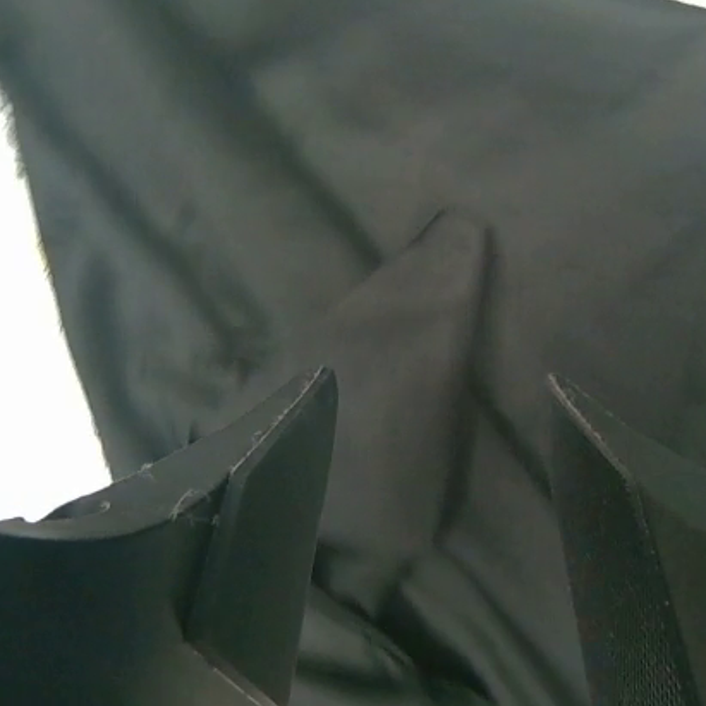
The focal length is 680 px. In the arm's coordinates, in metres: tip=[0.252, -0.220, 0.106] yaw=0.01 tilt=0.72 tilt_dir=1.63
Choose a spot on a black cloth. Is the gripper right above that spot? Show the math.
Black cloth: at (428, 162)
Going straight down, the gripper lands at: (450, 313)
Error right in the image ≈ -0.007 m
Error up in the image ≈ 0.053 m
Image right, in the arm's axes = (cos(yaw), sin(yaw)) = (cos(0.01), sin(0.01)) = (1.000, 0.010)
Image up, in the arm's axes = (-sin(yaw), cos(yaw)) = (-0.010, 1.000)
Move = error right * image right + error up * image up = -0.007 * (1.000, 0.010) + 0.053 * (-0.010, 1.000) = (-0.008, 0.053) m
New position = tip + move = (0.252, -0.220) + (-0.008, 0.053) = (0.244, -0.167) m
Length of the move = sqrt((-0.008)^2 + 0.053^2) = 0.054 m
Lined up (within 0.02 m)? 0.054 >= 0.02, so no
